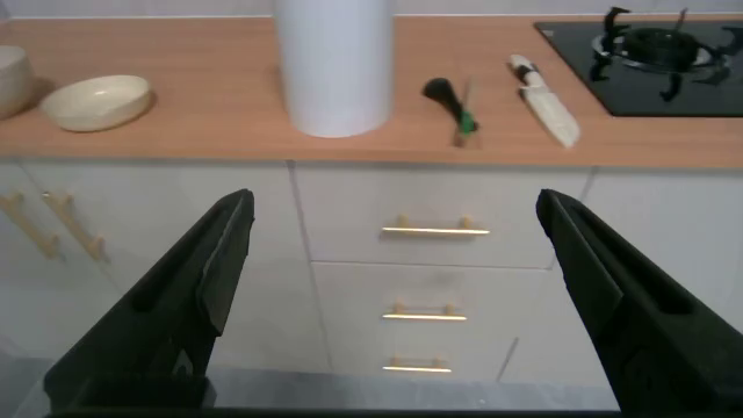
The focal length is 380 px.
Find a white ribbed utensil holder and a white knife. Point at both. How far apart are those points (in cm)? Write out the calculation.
White ribbed utensil holder: pixel (333, 64), depth ≈ 41.3 cm
White knife: pixel (546, 99), depth ≈ 52.0 cm
Offset across the image ≈ 28.0 cm
Depth offset = 52.0 − 41.3 = 10.7 cm
Straight-line distance = √(offset across the image² + depth offset²) = √(28.0² + 10.7²) = 30.0 cm
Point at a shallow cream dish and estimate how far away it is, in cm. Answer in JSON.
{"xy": [98, 101], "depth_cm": 54.2}
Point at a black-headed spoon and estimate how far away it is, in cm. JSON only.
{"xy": [448, 101], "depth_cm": 52.4}
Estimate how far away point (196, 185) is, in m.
0.525
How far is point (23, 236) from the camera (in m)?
0.644
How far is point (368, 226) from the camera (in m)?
0.572
